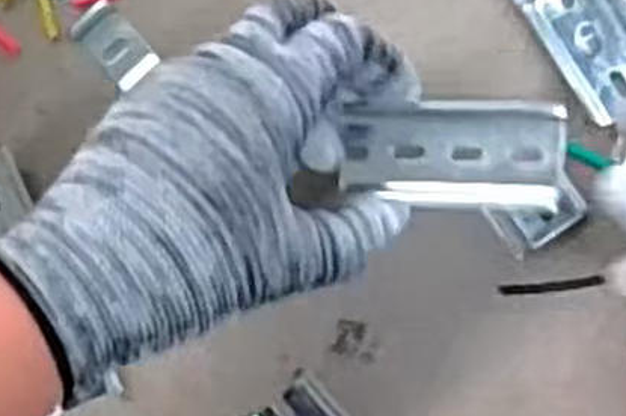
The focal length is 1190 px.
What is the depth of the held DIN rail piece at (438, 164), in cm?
41.0
